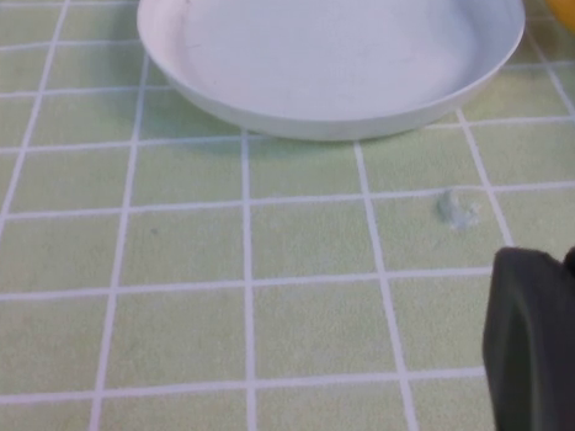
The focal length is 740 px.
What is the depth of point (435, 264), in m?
0.27
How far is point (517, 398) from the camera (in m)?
0.07
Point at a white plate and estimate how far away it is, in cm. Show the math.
Position in the image: (195, 76)
Edge pixels: (138, 28), (523, 28)
Span in the image = 523 - 138 = 385 px
Real span ~ 17.8 cm
Depth = focal length * real span / span in the image = 740 * 17.8 / 385 = 34.2 cm
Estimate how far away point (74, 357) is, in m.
0.25
